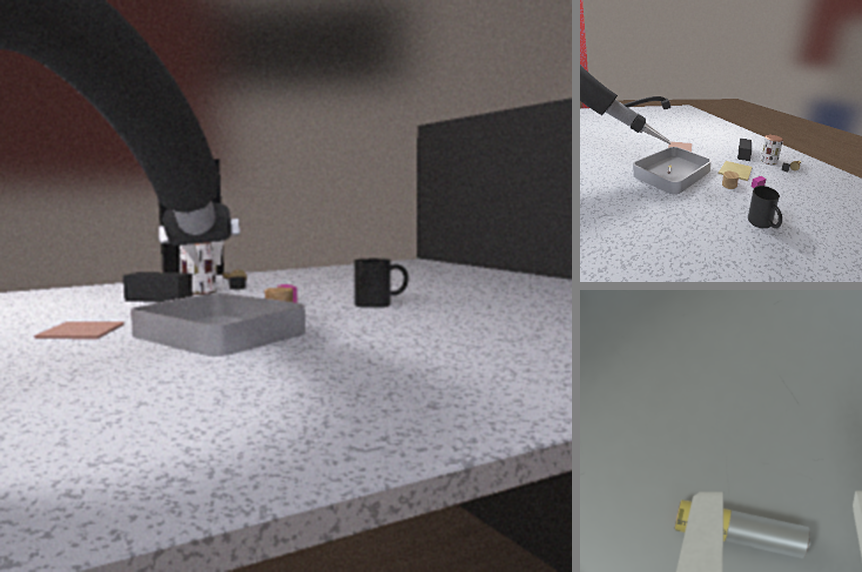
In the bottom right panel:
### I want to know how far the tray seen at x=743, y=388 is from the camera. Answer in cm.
About 22.4 cm.

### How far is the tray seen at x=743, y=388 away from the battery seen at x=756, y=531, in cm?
About 5.4 cm.

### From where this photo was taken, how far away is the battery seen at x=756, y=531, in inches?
About 8.0 in.

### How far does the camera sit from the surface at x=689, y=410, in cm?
About 22.1 cm.

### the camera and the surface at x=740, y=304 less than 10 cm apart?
No.

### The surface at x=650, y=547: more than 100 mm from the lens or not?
Yes.

